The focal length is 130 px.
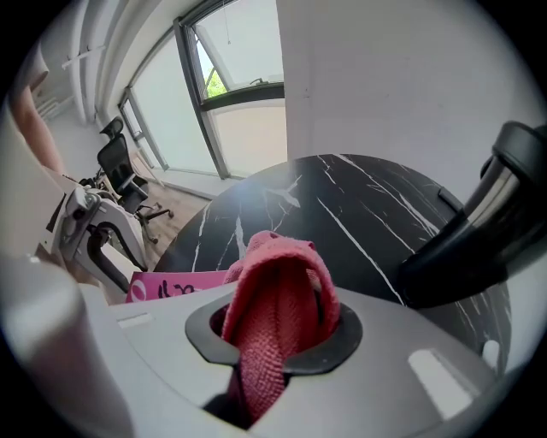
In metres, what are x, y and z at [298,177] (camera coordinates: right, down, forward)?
(0.055, -0.085, 0.266)

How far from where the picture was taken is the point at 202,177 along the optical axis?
5.838 feet

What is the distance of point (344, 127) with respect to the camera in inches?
17.40

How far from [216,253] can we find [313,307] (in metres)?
0.148

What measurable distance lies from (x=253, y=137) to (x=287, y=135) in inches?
25.19

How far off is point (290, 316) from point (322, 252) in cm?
10.9

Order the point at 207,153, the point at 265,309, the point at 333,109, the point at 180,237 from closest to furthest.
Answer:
the point at 265,309 → the point at 180,237 → the point at 333,109 → the point at 207,153

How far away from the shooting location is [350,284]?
12.6 cm

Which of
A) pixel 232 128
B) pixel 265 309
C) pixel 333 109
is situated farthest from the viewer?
pixel 232 128

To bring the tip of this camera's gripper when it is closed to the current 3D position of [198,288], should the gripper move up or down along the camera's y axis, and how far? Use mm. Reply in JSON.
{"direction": "down", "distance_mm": 21}

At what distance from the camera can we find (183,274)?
0.124m

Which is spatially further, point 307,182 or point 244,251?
point 307,182

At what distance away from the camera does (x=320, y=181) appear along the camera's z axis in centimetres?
24.9

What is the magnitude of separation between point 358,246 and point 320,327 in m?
0.130

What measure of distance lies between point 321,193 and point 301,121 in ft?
1.580

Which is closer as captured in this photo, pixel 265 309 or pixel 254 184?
pixel 265 309

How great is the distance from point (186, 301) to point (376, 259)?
0.200 meters

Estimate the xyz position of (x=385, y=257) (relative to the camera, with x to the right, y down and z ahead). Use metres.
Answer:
(0.150, 0.053, 0.137)

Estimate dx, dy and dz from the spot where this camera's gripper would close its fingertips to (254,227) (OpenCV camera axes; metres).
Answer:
(-0.021, -0.037, 0.087)

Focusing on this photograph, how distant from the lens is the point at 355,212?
19.1 centimetres

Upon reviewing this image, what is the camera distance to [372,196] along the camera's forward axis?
8.25 inches

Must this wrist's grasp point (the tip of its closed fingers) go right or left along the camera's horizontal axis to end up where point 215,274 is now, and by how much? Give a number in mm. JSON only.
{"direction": "left", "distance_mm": 53}

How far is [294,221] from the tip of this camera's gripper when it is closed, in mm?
106

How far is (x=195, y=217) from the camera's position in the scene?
0.741ft

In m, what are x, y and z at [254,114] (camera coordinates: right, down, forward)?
(-0.150, -0.840, 0.888)

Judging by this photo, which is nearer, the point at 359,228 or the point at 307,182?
the point at 359,228

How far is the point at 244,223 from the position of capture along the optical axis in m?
0.202
